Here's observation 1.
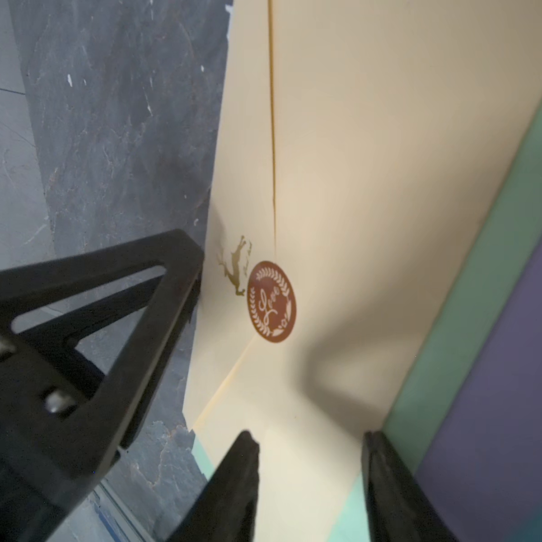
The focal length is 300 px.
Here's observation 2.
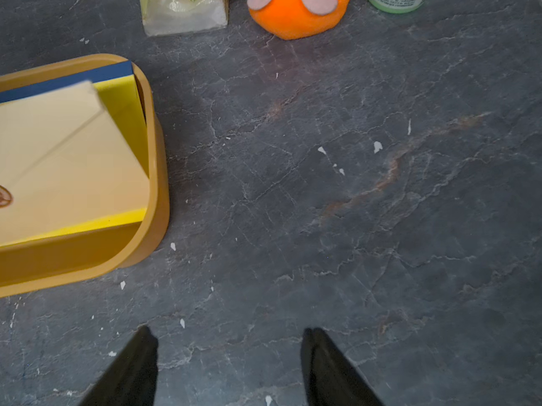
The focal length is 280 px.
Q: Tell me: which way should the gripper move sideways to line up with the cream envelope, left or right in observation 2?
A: left
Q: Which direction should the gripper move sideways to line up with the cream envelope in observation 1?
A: right
